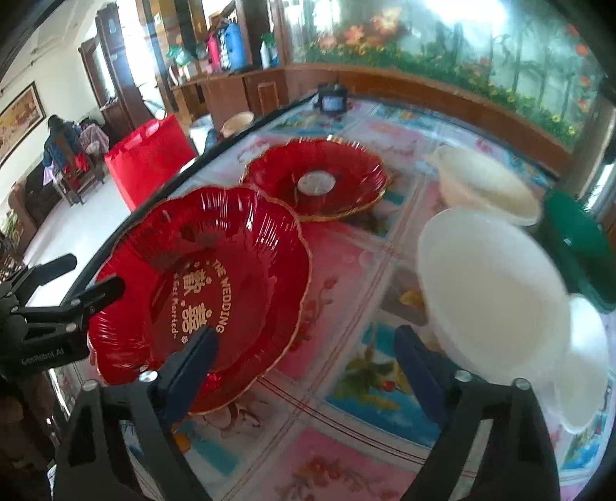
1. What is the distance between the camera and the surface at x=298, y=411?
Approximately 0.136 m.
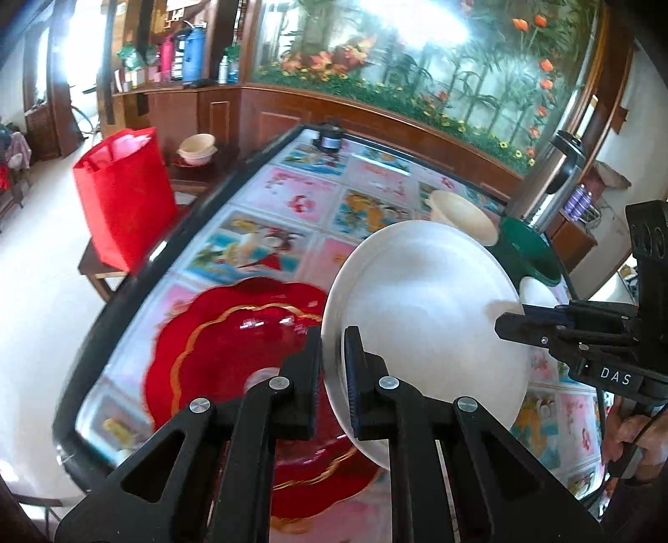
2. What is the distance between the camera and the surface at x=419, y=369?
Approximately 0.154 m.
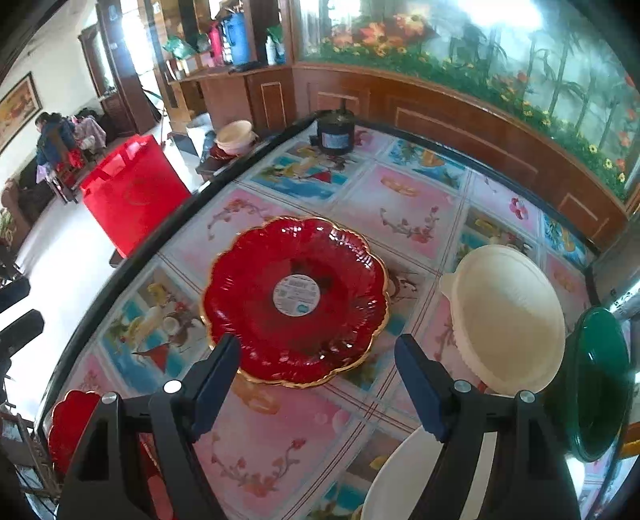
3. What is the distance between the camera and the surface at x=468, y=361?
Approximately 0.145 m.
